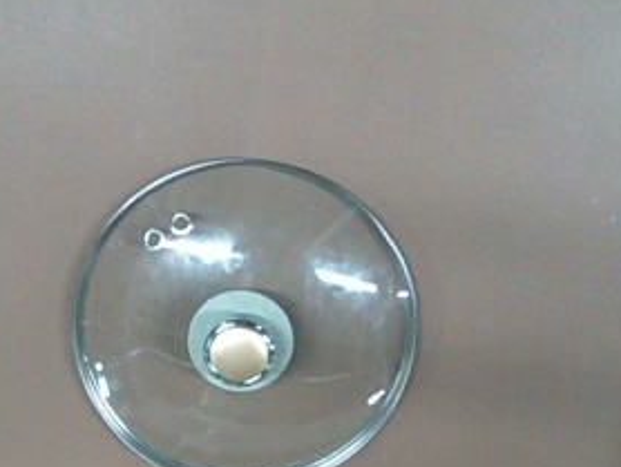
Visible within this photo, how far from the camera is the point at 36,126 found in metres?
0.580

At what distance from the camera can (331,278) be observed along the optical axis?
609 mm

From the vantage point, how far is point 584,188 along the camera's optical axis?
2.006ft

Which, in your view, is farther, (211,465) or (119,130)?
(211,465)

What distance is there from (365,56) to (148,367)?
262mm

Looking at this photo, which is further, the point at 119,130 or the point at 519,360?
the point at 519,360

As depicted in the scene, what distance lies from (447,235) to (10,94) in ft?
1.033

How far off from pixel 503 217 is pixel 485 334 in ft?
0.272

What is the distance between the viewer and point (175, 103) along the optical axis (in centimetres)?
58.3

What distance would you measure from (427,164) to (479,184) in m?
0.038

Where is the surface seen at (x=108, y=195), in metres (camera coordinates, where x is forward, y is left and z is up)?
(0.591, 0.140, 0.026)

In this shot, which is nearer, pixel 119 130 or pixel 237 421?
pixel 119 130

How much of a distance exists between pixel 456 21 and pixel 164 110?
0.661 feet

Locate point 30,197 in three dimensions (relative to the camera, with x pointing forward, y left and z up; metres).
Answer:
(0.587, 0.195, 0.025)

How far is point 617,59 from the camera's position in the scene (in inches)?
23.55

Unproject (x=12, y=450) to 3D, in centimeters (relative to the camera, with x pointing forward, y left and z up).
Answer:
(61.7, 22.1, -16.1)

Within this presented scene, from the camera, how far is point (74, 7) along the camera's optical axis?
22.37 inches

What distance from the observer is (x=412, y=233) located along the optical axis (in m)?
0.609

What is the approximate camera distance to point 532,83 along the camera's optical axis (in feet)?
1.959

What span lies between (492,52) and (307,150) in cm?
13.7

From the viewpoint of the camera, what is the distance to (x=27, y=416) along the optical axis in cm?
61.3
